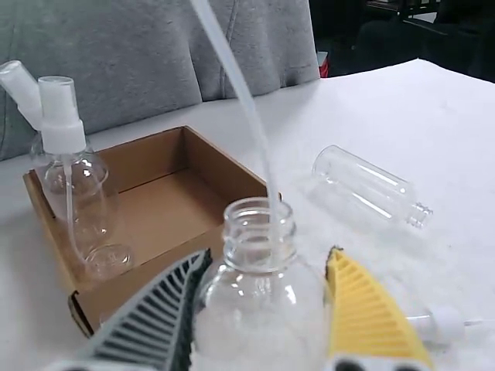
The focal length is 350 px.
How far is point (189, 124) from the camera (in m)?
0.466
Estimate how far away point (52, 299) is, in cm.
25.6
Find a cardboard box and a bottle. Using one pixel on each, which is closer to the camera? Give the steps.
Cardboard box: pixel (178, 182), depth: about 36.7 cm
Bottle: pixel (261, 303), depth: about 10.0 cm
Compare the depths: 10.0 < 36.7
Closer to the camera: bottle
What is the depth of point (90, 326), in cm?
21.4
